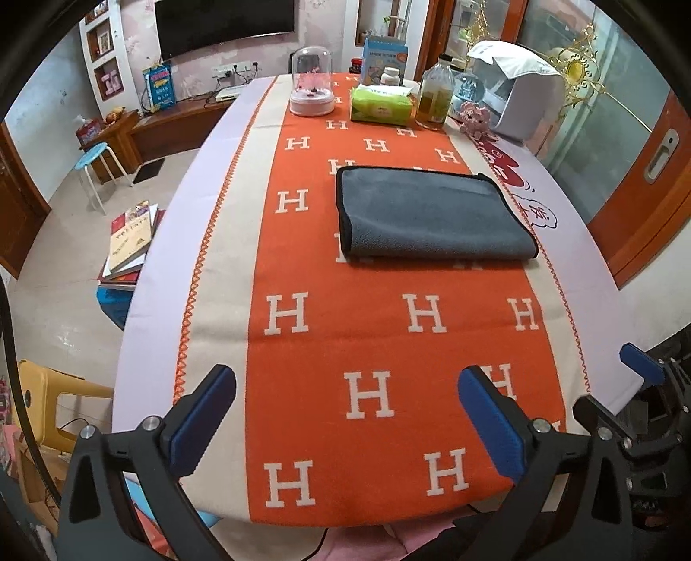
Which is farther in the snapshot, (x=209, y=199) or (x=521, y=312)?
(x=209, y=199)

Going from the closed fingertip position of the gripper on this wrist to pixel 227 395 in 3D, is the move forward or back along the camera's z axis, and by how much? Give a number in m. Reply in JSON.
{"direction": "back", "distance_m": 0.031}

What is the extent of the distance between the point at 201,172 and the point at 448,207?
1.394ft

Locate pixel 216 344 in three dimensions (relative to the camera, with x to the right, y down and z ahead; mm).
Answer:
(-133, 55, 253)

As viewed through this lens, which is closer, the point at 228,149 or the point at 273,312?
the point at 273,312

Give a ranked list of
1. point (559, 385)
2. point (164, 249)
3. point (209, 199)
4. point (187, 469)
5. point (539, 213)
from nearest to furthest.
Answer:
point (187, 469), point (559, 385), point (164, 249), point (209, 199), point (539, 213)

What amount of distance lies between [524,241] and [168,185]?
6.702 ft

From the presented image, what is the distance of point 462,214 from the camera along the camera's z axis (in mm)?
359

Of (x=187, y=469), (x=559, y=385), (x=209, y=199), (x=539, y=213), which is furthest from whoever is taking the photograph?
(x=539, y=213)

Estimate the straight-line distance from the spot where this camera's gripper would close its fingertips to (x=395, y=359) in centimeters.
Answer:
14.3

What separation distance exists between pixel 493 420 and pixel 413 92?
3.092ft

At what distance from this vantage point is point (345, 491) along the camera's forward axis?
7.58 inches

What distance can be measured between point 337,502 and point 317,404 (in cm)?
10.0

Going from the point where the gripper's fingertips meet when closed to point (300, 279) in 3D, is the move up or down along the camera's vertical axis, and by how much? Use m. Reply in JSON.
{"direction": "up", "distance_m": 0.049}

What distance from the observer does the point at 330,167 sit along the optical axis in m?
0.408

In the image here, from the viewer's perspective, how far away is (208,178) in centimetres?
38.6

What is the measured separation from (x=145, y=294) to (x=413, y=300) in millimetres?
335

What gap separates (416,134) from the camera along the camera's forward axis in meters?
0.500

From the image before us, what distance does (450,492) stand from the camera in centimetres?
19.1

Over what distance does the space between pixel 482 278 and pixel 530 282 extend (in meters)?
0.092

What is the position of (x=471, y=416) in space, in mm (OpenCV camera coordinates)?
(54, 53, 95)

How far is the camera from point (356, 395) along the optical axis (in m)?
0.240

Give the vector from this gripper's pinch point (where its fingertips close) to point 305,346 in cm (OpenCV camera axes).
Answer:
(-3.7, 2.0, 13.0)

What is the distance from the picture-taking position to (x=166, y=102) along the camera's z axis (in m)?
1.441

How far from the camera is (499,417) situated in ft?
0.237

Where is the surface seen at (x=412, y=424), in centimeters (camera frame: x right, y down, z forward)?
(6.6, 12.8, 22.8)

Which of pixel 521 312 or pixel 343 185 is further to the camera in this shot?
pixel 343 185
